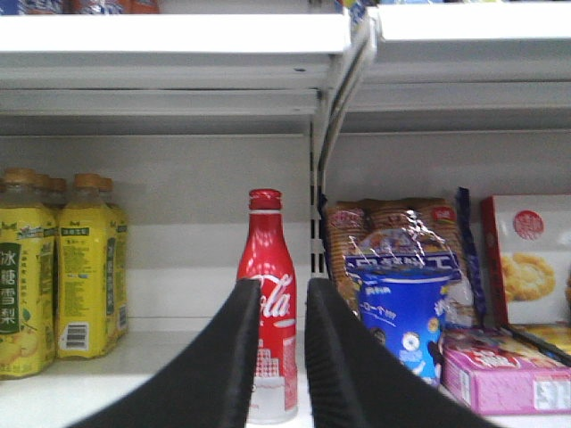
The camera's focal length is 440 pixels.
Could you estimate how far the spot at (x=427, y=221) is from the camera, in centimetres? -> 58.4
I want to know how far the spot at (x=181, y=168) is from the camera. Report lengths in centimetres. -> 66.1
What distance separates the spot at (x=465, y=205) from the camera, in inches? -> 23.9
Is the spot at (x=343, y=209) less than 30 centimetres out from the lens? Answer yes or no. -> No
